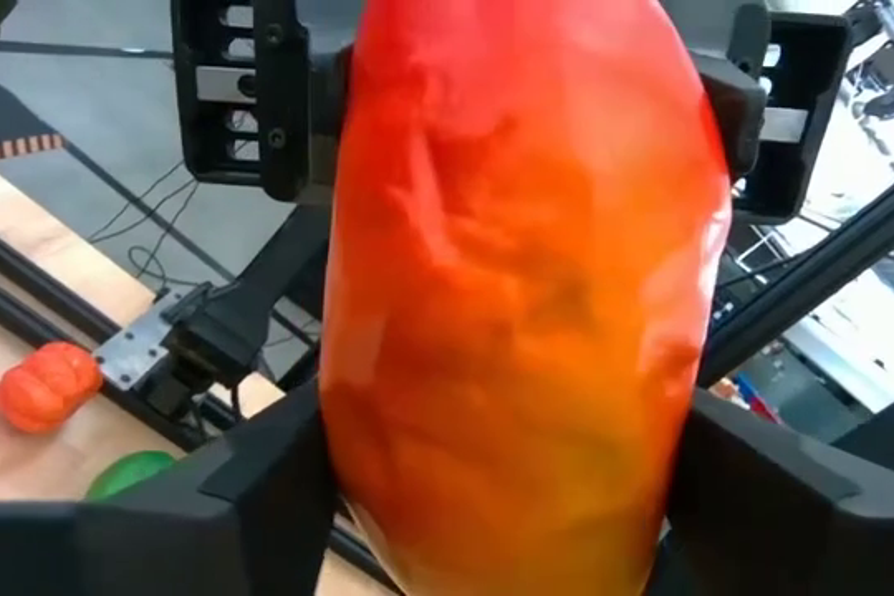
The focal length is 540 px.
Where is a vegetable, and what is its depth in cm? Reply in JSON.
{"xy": [45, 388], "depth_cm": 43.3}
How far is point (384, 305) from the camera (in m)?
0.07
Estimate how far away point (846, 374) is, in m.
3.79
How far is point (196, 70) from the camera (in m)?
0.15
